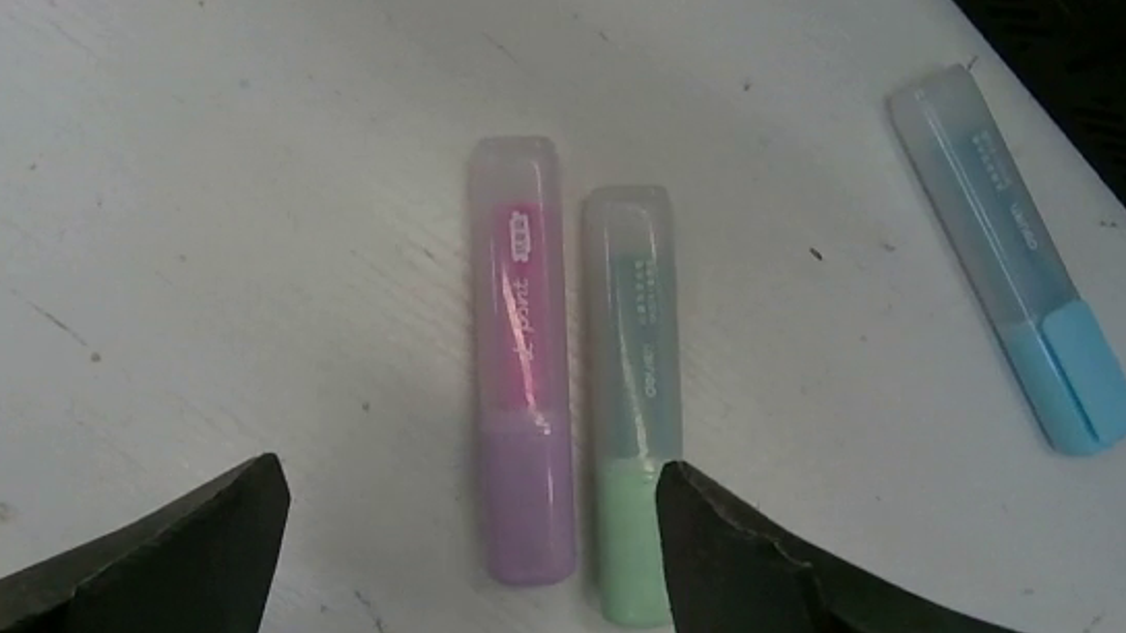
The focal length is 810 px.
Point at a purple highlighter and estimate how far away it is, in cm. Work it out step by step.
Position in the image: (522, 387)
Edge pixels: (507, 137), (532, 587)
Apparent span = sqrt((532 - 507)^2 + (587 - 137)^2) = 451 px
Actual span: about 12.1 cm
Depth = focal length * actual span / apparent span = 810 * 12.1 / 451 = 21.7 cm
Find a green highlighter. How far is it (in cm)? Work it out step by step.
Position in the image: (632, 404)
Edge pixels: (625, 186), (643, 628)
Apparent span = sqrt((643 - 625)^2 + (628 - 186)^2) = 442 px
Actual span: about 12.0 cm
Depth = focal length * actual span / apparent span = 810 * 12.0 / 442 = 22.0 cm
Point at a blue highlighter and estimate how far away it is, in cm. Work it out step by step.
Position in the image: (1015, 253)
Edge pixels: (919, 82), (1106, 448)
Apparent span = sqrt((1106 - 919)^2 + (448 - 82)^2) = 411 px
Actual span: about 11.6 cm
Depth = focal length * actual span / apparent span = 810 * 11.6 / 411 = 22.9 cm
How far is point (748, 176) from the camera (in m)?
0.229
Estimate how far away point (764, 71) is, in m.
0.229
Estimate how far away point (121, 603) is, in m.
0.087
